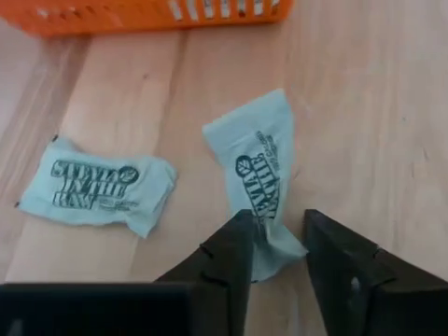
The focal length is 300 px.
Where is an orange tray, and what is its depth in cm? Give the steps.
Position in the image: (48, 18)
Opposite edges: (4, 18), (284, 18)
Size in the image = 284 - 4 = 280 px
Real size ≈ 12.0 cm
Distance from the camera = focal length * real size / size in the image = 300 * 12.0 / 280 = 12.9 cm
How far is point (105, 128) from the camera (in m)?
0.12
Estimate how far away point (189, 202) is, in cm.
11.3
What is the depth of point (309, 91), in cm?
12.2
